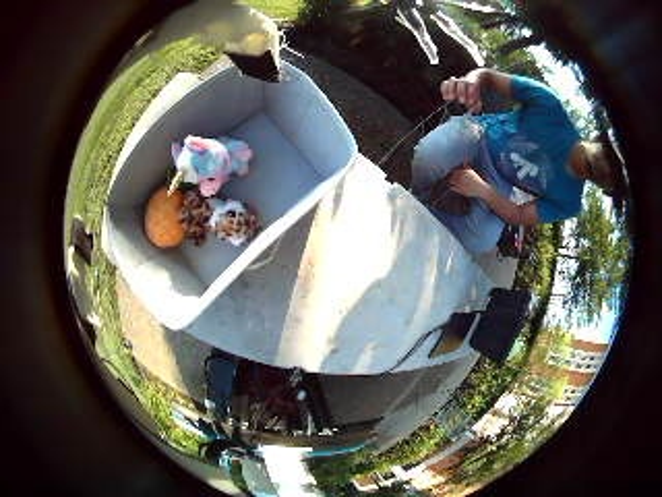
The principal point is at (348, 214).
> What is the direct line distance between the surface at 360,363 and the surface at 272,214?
20.2 in
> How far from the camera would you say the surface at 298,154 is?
11.5 in
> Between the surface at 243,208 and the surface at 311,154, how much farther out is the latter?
1.9 in
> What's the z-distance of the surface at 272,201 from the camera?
11.1 in
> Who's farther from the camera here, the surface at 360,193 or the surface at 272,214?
the surface at 360,193
